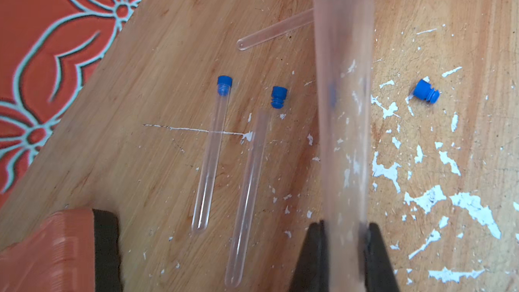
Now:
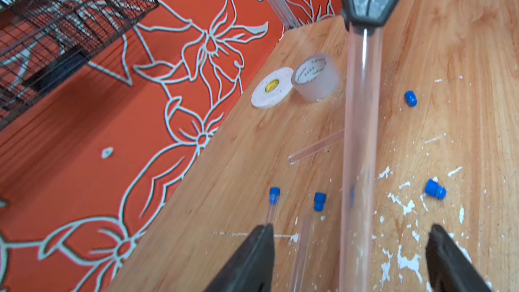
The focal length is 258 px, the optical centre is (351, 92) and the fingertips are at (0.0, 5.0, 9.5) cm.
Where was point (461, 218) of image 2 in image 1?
[453, 126]
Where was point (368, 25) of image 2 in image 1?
out of view
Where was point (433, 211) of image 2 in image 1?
[420, 117]
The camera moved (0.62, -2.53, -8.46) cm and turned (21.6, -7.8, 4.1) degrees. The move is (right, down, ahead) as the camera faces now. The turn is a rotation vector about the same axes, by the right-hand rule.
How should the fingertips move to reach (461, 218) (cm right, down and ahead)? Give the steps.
In image 1: (453, 126)
Lens distortion: small
Corrected for the turn = (453, 126) rotated by (-21.6, 7.8, -4.1) degrees = (521, 232)
Shift in x = 521 - 461 = 60 px
Pixels from centre = 521 - 351 = 170 px
Depth = (focal length * move right - pixels from centre * move ahead) / shift = (258 * 0.62 - 170 * (-8.46)) / 60 = (159.96 - (-1438.2)) / 60 = 1598.16 / 60 = 26.6 cm
Right of the camera ~ 11.4 cm
Down from the camera ~ 12.2 cm
Offset = (right, down, depth) - fingertips = (11.4, 12.2, 26.6) - (0.0, 5.0, 9.5) = (11.4, 7.2, 17.1) cm
Between the fingers? no
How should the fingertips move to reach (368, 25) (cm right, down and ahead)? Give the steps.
In image 1: out of view, so can't triangulate
Depth by eye ~ 9.6 cm
Right of the camera ~ 0.6 cm
Down from the camera ~ -2.3 cm
Offset = (right, down, depth) - fingertips = (0.6, -2.3, 9.6) - (0.0, 5.0, 9.5) = (0.6, -7.3, 0.1) cm
Between the fingers? no
